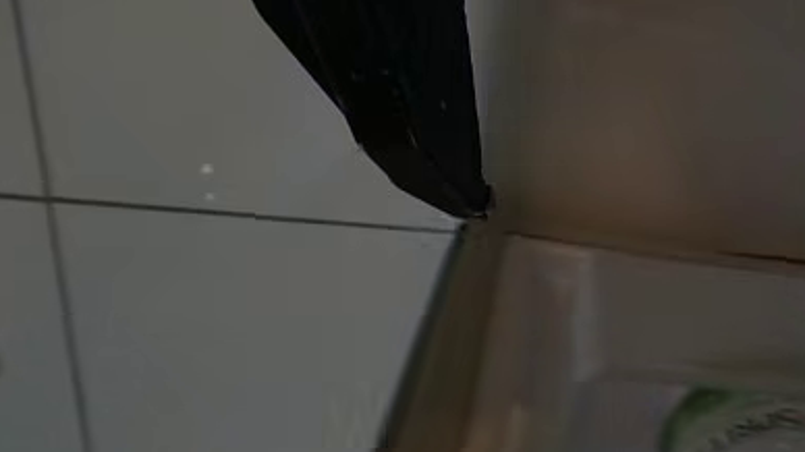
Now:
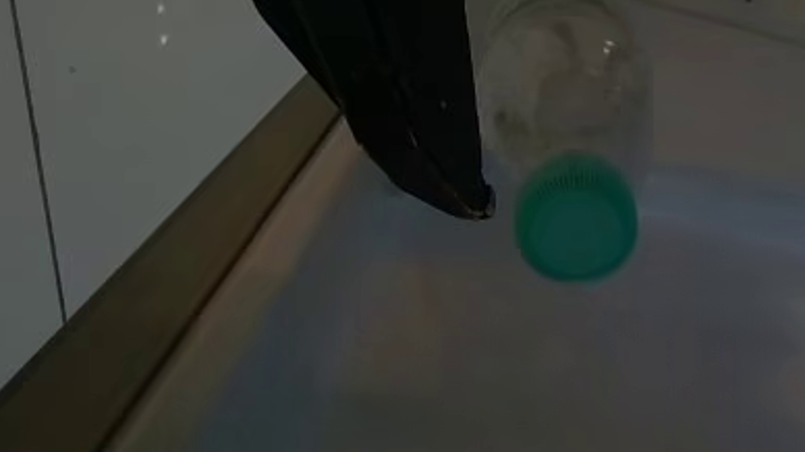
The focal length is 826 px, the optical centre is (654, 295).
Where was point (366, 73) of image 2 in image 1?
on the gripper
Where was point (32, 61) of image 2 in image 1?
[83, 318]
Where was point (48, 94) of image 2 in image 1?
[101, 349]
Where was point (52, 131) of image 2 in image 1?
[107, 386]
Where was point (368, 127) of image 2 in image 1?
on the gripper
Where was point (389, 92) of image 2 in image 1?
on the gripper
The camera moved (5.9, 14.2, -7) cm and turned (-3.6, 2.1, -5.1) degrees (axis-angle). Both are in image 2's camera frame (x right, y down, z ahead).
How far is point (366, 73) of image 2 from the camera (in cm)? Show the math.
Match in image 1: it moves with the camera, so can't triangulate
Depth ≈ 7.7 cm
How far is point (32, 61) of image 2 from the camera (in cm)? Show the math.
Match in image 1: (83, 318)
Lens distortion: too large to triangulate
Depth ≈ 71.9 cm
